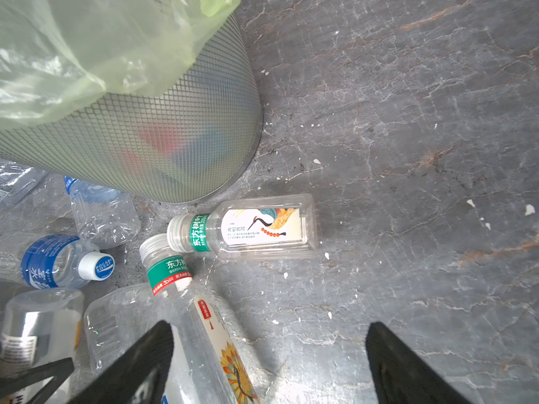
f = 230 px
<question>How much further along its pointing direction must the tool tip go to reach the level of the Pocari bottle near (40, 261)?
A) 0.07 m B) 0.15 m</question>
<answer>B</answer>
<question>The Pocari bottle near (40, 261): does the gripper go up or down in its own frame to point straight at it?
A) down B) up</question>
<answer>A</answer>
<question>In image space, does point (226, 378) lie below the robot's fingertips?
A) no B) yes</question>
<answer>B</answer>
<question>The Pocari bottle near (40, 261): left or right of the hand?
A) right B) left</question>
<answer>B</answer>
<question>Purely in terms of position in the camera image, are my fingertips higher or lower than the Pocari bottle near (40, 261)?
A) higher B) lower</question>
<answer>B</answer>
